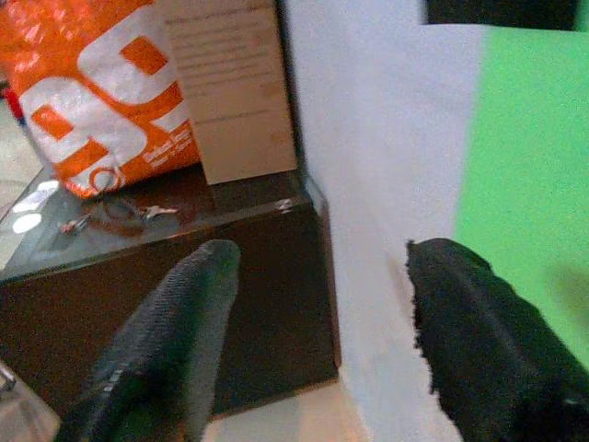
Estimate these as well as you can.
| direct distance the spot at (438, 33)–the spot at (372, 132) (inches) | 6 |
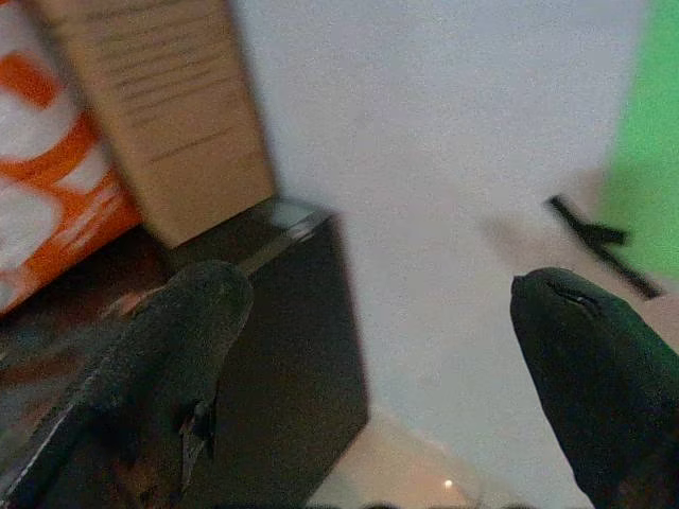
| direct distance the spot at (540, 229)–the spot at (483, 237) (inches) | 3 |
